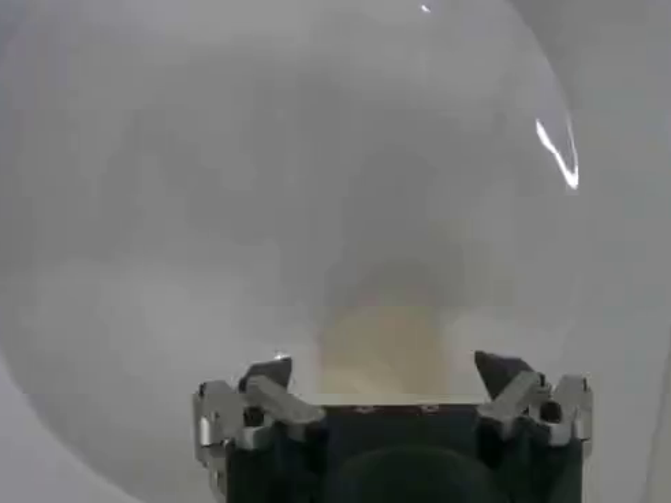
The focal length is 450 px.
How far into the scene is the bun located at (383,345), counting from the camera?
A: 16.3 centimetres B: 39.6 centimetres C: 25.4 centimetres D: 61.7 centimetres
C
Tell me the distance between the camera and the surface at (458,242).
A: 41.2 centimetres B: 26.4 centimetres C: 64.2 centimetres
B
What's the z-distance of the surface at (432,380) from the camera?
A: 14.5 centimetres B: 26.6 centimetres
B
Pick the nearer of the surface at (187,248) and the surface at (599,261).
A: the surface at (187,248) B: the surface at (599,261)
A
